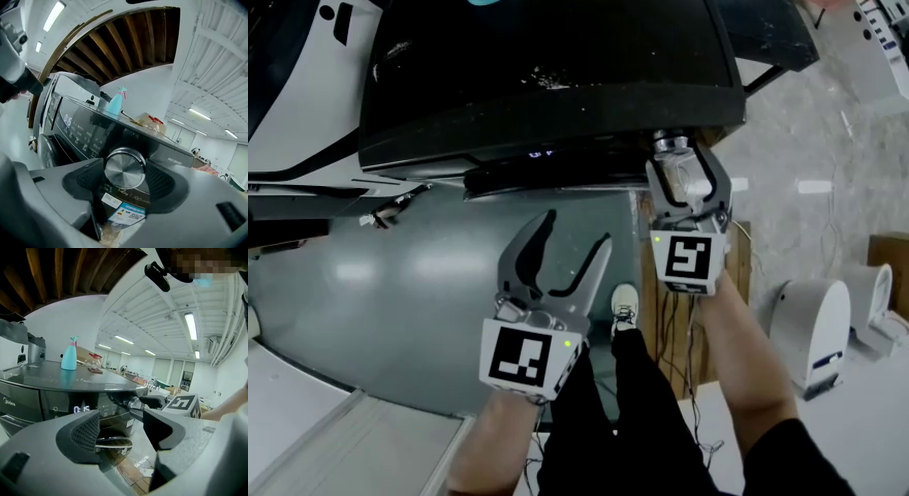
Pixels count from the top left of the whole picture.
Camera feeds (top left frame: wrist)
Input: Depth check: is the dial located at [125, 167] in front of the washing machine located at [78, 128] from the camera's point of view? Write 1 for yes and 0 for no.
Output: 1
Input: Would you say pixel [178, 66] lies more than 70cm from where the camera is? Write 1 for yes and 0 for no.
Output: 1
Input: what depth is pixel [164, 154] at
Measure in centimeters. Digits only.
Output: 8.9
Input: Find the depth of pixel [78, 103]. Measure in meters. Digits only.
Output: 0.130
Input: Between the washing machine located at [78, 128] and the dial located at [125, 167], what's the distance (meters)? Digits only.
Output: 0.105
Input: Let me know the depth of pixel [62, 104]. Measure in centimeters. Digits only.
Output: 14.8
